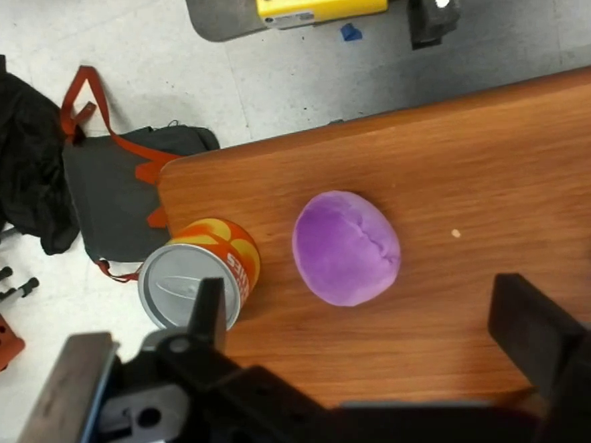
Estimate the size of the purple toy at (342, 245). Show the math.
Real size ≈ 6.6 cm
Endpoints: (314, 197), (373, 296)
Size in the image = √((373 − 314)² + (296 − 197)²) = 115 px
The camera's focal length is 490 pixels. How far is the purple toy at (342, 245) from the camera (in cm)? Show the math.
Distance = focal length × real size / size in the image = 490 × 6.6 / 115 = 28.1 cm
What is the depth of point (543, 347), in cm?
13.3
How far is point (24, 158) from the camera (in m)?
1.150
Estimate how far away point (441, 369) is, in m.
0.334
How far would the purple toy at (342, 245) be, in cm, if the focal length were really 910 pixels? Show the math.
Distance = focal length × real size / size in the image = 910 × 6.6 / 115 = 52.2 cm
